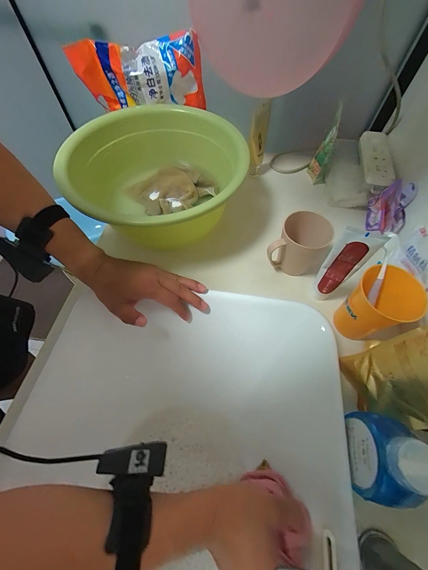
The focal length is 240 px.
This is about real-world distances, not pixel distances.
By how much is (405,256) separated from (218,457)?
452 mm

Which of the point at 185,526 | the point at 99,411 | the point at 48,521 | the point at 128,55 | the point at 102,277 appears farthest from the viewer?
the point at 128,55

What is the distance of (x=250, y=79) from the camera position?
1.931 ft

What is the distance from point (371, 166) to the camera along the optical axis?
1.572ft

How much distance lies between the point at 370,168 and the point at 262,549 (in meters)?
0.623

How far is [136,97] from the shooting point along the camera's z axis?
50.0cm

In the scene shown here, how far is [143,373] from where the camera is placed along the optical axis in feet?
1.415

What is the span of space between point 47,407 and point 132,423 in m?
0.130

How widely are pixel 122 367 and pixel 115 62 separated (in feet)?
1.927

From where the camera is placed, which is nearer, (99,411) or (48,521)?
(48,521)

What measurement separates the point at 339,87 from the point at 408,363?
60.3cm

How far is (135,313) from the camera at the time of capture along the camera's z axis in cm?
35.3

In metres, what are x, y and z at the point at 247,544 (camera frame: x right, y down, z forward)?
(0.033, 0.255, 0.243)

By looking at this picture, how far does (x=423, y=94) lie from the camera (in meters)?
0.500

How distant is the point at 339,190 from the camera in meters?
0.554

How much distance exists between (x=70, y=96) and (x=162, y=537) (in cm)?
88.6

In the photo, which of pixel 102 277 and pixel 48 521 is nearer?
pixel 48 521

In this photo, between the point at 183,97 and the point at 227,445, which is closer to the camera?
the point at 227,445

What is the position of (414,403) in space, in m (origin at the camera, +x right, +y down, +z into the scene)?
(0.246, 0.146, 0.288)

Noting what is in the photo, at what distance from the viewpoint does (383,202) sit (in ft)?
1.503

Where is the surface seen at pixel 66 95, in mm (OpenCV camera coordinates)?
(-381, -495, 623)

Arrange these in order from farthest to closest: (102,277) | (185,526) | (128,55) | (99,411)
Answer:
(128,55) → (99,411) → (102,277) → (185,526)

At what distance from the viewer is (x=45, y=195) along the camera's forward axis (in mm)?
335
